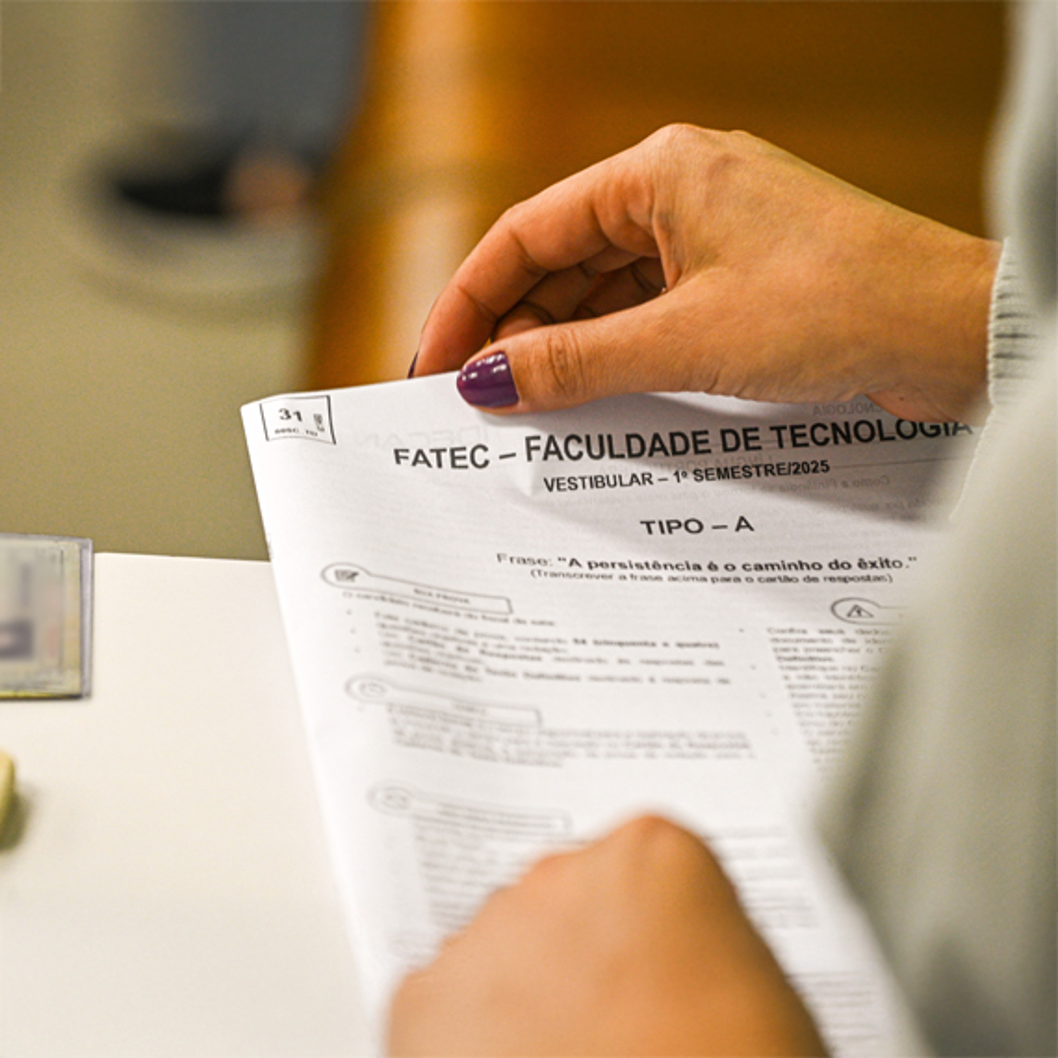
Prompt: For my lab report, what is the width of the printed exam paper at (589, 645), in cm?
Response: 17.2 centimeters or so.

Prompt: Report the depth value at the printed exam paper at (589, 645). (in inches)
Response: Roughly 18.0 inches from the viewpoint.

